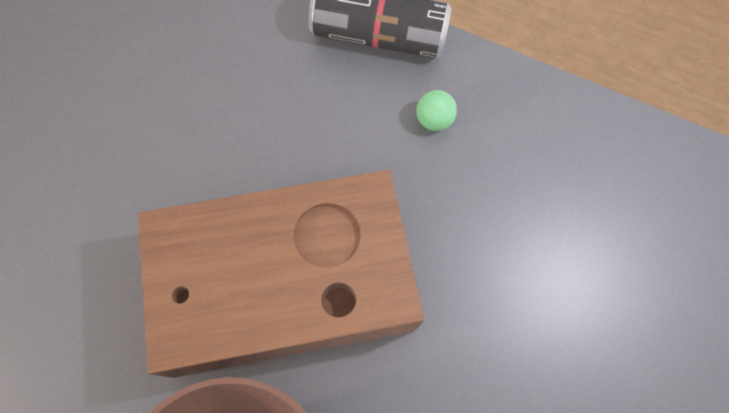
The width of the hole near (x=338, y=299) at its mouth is 2.7 cm.
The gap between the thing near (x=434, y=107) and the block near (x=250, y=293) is 7.4 cm.
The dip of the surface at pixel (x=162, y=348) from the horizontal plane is 0°.
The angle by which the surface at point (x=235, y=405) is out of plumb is 26°.
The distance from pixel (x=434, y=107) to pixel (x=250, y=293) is 23.5 cm.
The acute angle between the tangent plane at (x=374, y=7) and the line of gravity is 75°.
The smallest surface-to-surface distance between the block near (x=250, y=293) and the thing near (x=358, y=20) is 14.5 cm.
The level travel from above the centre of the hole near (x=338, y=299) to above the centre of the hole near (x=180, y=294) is 12.0 cm.
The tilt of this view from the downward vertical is 19°.
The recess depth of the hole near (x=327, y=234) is 0.6 cm.
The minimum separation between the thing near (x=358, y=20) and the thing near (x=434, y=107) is 4.0 cm.
